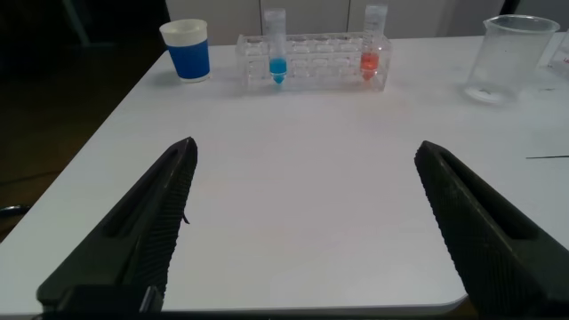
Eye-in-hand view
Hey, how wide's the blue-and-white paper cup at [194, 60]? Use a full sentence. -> A grasp on the blue-and-white paper cup at [194, 60] requires a jaw opening of about 6.1 centimetres.
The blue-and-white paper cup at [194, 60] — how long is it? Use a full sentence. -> The length of the blue-and-white paper cup at [194, 60] is about 10.5 centimetres.
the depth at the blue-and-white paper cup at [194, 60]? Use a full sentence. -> From where the picture was taken, the blue-and-white paper cup at [194, 60] is about 49.0 centimetres away.
